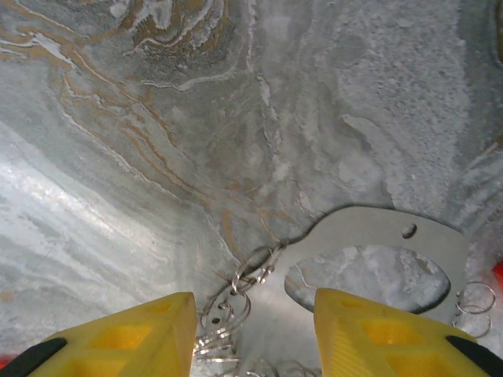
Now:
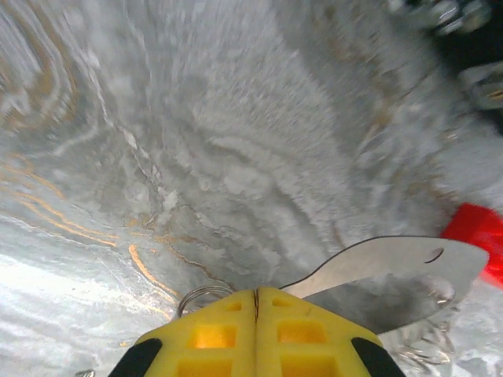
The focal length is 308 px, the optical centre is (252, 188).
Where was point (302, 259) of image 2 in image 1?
[375, 260]
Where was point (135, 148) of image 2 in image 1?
[266, 104]
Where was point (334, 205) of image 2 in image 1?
[425, 214]
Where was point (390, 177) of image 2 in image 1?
[483, 199]
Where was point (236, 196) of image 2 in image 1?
[344, 184]
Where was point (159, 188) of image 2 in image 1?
[275, 156]
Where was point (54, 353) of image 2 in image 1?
[115, 302]
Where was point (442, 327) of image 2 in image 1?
hidden
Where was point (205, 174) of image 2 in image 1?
[324, 153]
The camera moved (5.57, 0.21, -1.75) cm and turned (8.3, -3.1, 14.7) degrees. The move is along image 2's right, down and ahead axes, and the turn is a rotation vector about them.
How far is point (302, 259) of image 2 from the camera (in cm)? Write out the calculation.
Match in image 1: (375, 260)
Lens distortion: small
Without the rotation = (375, 260) rotated by (-8.3, 3.1, -14.7) degrees = (421, 272)
Shift in x = 421 − 302 = 119 px
Pixels from centre = 421 − 252 = 169 px
Depth = (focal length × move right − pixels from centre × move ahead) ÷ shift = (308 × 5.57 − 169 × (-1.75)) ÷ 119 = (1715.56 − (-295.75)) ÷ 119 = 2011.31 ÷ 119 = 16.9 cm
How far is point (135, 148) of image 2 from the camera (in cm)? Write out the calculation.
Match in image 1: (266, 104)
Lens distortion: small
Without the rotation = (266, 104) rotated by (-8.3, 3.1, -14.7) degrees = (266, 147)
Shift in x = 266 − 135 = 131 px
Pixels from centre = 266 − 252 = 14 px
Depth = (focal length × move right − pixels from centre × move ahead) ÷ shift = (308 × 5.57 − 14 × (-1.75)) ÷ 131 = (1715.56 − (-24.5)) ÷ 131 = 1740.06 ÷ 131 = 13.3 cm
